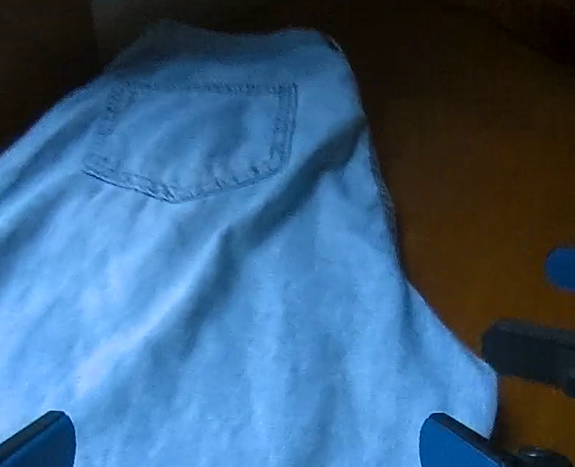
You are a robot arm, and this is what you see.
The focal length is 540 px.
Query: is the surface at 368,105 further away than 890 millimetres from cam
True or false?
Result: false
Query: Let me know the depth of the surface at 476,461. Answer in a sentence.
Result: I'd say 105 millimetres.
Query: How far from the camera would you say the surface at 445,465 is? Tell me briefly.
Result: Roughly 120 millimetres from the viewpoint.
